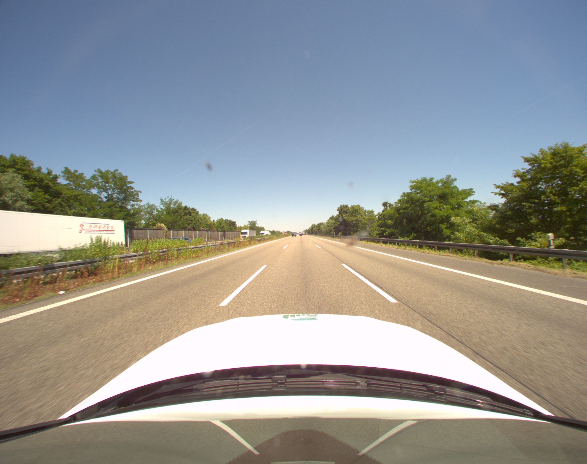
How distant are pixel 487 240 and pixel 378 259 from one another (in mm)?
7437

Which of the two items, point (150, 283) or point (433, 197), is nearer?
point (150, 283)

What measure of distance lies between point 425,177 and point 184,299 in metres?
28.3

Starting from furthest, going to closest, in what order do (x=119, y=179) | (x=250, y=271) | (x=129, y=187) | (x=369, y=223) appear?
(x=369, y=223) → (x=129, y=187) → (x=119, y=179) → (x=250, y=271)

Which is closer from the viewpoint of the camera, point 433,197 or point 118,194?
point 433,197

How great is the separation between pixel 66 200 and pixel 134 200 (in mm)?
8259

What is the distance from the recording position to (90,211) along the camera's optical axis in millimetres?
32560

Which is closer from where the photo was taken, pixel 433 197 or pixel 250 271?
pixel 250 271

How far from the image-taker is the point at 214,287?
6.40 meters

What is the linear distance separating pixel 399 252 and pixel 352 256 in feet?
13.2

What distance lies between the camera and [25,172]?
25.2 m

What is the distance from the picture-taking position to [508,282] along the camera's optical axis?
6301 millimetres

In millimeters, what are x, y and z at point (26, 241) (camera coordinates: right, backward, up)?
(-19786, -16040, -783)

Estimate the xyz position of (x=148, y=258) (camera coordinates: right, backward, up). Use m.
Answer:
(-7.01, -10.36, -1.29)

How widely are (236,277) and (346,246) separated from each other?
58.2ft

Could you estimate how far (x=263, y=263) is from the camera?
37.1 feet

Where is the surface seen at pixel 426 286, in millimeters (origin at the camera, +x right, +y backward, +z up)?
(3505, -5994, -1515)

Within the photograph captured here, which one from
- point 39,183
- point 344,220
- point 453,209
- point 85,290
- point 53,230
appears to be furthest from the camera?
point 344,220

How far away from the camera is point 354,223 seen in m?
54.1

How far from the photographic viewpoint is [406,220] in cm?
3185

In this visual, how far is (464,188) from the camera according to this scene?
27.9m

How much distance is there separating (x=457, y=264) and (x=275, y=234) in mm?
66512

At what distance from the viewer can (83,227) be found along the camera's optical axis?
66.8 ft
